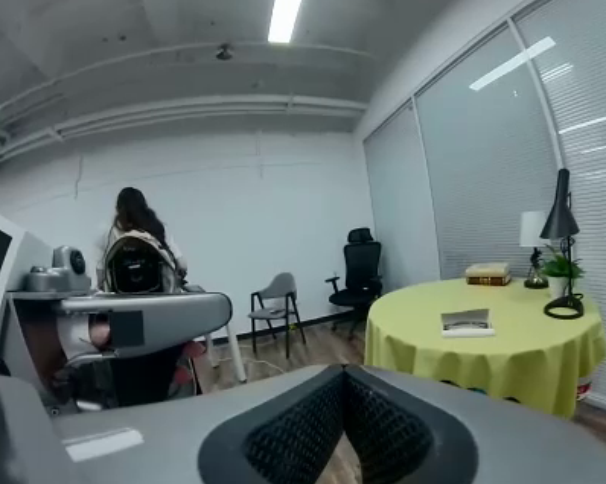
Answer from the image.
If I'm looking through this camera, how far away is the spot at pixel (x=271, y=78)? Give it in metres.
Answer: That's 2.732 metres.
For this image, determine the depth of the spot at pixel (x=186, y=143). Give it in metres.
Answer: Looks like 2.745 metres.
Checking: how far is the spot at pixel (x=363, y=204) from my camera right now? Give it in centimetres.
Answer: Roughly 304.2 centimetres from the viewpoint.
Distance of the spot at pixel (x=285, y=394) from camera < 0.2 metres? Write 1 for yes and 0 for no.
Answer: 1
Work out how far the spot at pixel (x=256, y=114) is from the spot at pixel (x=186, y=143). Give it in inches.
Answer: Around 38.6 inches.
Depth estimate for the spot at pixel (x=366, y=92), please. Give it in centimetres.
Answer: Around 265.3 centimetres.
